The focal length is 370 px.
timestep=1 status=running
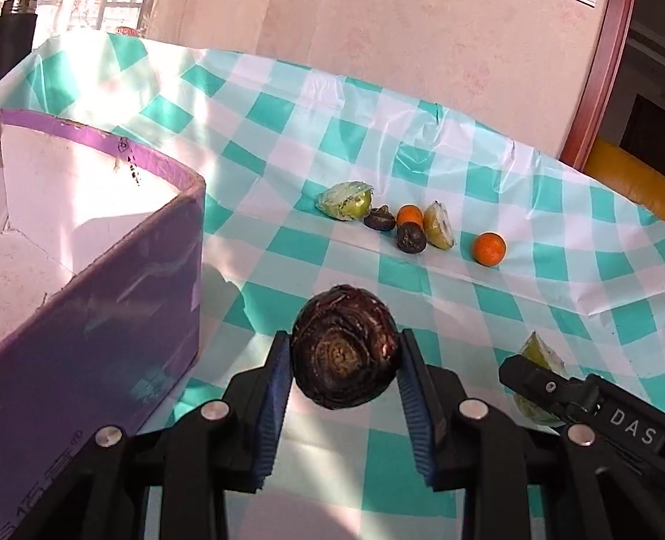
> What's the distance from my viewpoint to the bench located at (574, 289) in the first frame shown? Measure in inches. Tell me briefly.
Roughly 17.1 inches.
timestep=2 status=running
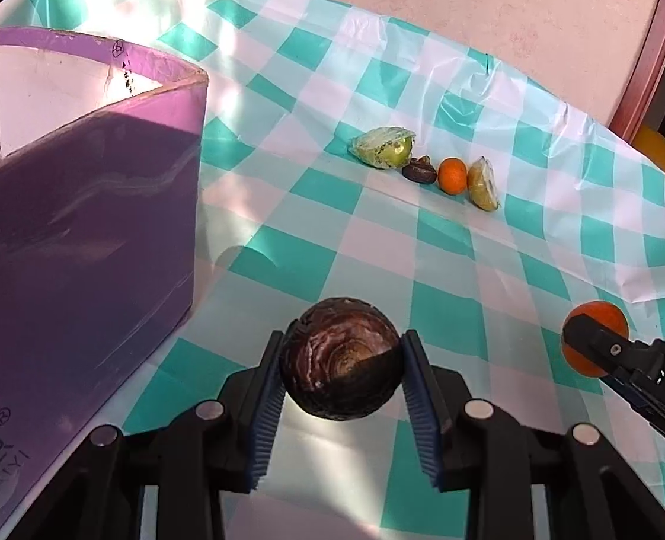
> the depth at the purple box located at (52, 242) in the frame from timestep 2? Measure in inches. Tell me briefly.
Roughly 2.7 inches from the viewpoint.
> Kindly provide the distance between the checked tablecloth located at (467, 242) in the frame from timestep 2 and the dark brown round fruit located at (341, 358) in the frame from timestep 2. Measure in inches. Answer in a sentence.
My estimate is 10.1 inches.
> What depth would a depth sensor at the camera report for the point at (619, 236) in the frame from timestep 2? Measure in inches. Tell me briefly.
Around 14.9 inches.
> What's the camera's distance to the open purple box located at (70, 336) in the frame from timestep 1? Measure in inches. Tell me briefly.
Around 3.5 inches.
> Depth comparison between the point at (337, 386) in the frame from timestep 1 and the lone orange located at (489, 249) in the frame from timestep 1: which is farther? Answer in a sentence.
The lone orange located at (489, 249) in the frame from timestep 1 is farther.
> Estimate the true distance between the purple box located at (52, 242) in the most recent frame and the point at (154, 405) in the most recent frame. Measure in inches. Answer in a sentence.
I get 3.7 inches.
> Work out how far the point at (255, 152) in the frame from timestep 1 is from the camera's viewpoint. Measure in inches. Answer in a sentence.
The depth is 17.9 inches.
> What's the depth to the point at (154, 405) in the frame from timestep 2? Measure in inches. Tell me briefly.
Roughly 5.4 inches from the viewpoint.
